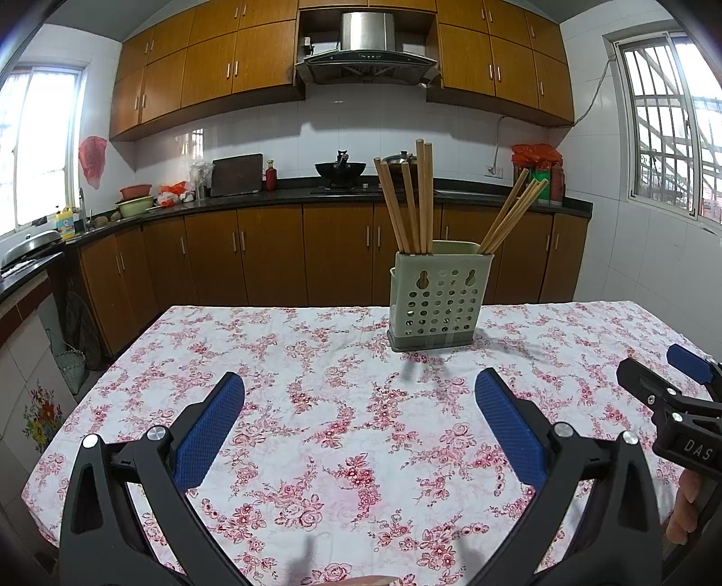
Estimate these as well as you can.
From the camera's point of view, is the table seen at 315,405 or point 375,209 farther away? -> The more distant is point 375,209.
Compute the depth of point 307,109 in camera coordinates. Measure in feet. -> Estimated at 5.4 feet.
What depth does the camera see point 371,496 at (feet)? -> Close to 0.6 feet.
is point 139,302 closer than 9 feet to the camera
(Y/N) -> Y
